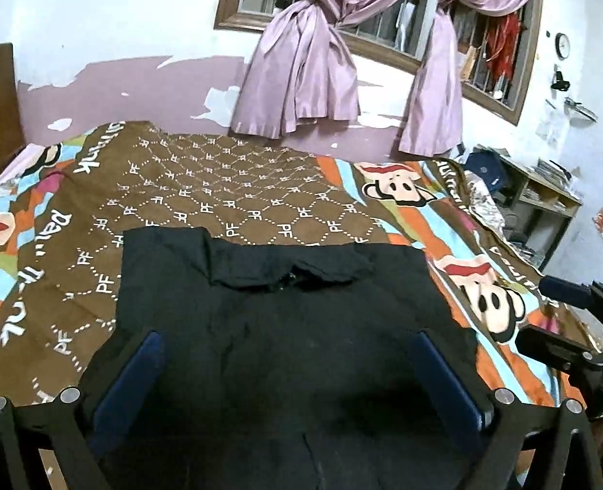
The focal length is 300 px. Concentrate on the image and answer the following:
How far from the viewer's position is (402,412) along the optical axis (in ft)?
0.872

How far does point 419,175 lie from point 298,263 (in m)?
0.976

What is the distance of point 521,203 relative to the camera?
1269mm

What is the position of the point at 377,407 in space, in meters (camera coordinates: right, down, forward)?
(0.082, 0.170, 0.271)

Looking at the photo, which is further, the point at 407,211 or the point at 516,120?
the point at 516,120

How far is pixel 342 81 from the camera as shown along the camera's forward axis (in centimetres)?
103.1

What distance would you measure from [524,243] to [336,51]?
2.140m

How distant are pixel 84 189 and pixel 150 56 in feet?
2.065

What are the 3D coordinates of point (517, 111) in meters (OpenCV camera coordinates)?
(1.361, -0.831, 1.348)

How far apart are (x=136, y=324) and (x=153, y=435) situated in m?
0.133

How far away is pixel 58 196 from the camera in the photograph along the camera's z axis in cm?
54.5

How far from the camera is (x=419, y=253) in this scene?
54.4cm

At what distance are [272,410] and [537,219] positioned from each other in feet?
8.369

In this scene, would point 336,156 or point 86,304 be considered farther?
point 336,156

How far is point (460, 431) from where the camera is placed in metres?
0.064

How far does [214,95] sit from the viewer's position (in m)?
1.004

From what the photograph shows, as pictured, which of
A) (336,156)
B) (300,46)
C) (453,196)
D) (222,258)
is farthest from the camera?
(336,156)

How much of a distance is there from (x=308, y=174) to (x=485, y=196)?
901 millimetres

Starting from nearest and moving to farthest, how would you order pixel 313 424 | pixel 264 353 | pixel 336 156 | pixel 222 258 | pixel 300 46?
pixel 313 424, pixel 264 353, pixel 222 258, pixel 300 46, pixel 336 156

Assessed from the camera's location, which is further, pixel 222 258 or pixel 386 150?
pixel 386 150

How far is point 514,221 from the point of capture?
3.840 ft

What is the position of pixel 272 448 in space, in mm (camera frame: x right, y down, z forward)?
(-24, 186, 223)

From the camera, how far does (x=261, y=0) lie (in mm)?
872
